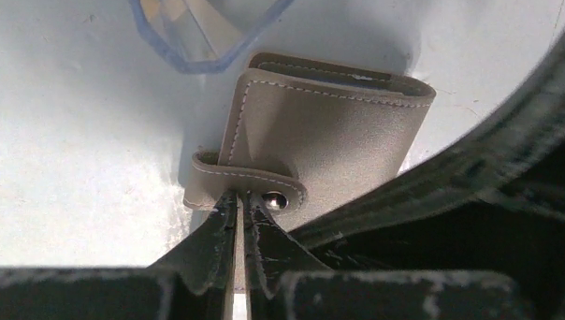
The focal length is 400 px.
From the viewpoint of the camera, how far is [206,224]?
0.11 meters

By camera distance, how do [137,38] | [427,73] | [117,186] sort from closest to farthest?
[137,38]
[117,186]
[427,73]

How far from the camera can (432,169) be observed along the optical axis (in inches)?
4.39

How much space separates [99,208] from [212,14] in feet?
0.27

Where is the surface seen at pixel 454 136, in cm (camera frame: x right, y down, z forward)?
(8.0, -1.1, 19.7)

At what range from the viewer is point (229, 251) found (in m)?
0.09

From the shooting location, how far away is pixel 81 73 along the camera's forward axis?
4.64 inches

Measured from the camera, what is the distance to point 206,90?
0.14 metres

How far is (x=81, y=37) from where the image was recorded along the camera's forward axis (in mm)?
112

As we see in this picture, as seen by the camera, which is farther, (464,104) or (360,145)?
(464,104)

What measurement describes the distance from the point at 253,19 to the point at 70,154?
0.08 metres

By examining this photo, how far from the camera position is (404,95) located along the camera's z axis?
0.466 ft

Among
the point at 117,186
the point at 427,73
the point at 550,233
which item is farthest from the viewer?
the point at 427,73

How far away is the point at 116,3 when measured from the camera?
11.1cm

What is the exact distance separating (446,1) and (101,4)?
12.1 centimetres

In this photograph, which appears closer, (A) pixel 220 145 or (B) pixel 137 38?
(B) pixel 137 38

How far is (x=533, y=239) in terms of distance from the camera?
87mm

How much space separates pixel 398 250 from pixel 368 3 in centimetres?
8.3

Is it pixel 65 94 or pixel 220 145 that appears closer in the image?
pixel 65 94

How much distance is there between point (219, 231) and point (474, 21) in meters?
0.13

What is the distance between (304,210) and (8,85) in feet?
0.36

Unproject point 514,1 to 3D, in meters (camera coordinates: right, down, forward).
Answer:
(0.091, -0.063, 0.165)

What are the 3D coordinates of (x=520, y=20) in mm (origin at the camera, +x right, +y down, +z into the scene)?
(96, -57, 171)
